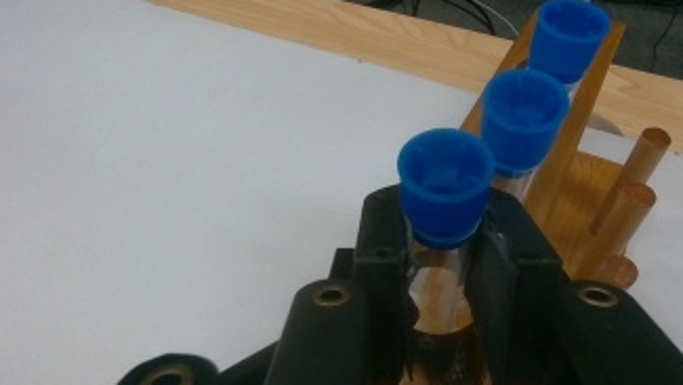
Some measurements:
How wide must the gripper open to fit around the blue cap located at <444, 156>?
12 millimetres
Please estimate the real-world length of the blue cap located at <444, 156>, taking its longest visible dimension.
20 millimetres
